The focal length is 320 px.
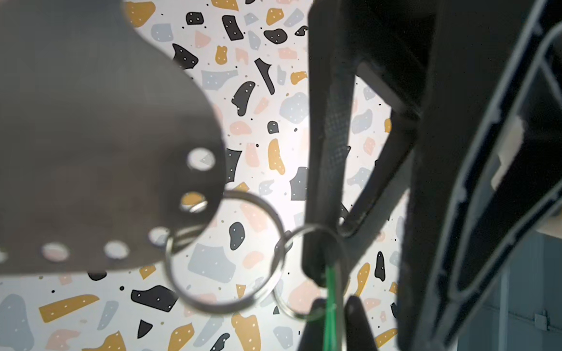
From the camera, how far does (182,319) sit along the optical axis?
523 millimetres

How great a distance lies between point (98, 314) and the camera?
1.619 ft

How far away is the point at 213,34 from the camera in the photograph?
0.547m

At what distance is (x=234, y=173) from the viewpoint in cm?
55.3

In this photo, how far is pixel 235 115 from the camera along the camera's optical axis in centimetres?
55.5

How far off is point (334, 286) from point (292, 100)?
0.524 m

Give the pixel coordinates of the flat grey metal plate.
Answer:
(30, 117)

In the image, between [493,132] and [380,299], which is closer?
[493,132]

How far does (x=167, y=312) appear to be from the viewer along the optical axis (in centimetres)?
51.8

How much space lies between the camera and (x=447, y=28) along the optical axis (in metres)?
0.056

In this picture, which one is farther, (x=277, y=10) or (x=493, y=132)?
(x=277, y=10)

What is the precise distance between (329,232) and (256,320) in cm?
50.8

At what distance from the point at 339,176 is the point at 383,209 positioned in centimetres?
2.9

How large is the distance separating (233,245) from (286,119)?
21.4 centimetres

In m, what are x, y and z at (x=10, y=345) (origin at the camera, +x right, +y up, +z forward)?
(-0.306, -0.180, 0.467)

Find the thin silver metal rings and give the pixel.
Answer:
[170,268]

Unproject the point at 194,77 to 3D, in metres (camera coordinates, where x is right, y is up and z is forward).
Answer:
(-0.134, 0.150, 0.537)

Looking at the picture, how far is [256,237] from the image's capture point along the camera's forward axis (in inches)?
22.05

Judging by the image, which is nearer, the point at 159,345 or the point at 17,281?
the point at 17,281
